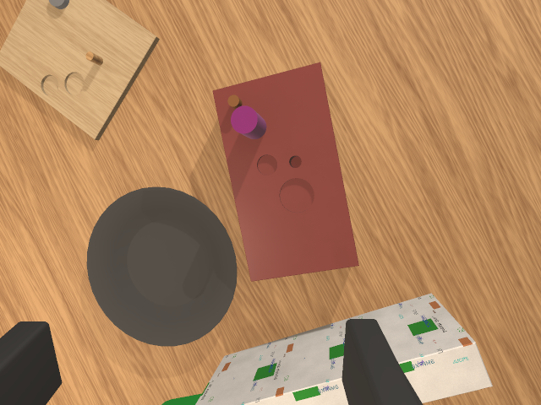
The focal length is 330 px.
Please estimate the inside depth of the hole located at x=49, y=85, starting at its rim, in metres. 0.004 meters
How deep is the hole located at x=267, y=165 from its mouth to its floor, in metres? 0.004 meters
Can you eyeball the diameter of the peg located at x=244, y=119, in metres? 0.025 meters
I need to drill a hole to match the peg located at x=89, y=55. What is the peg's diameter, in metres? 0.010 meters
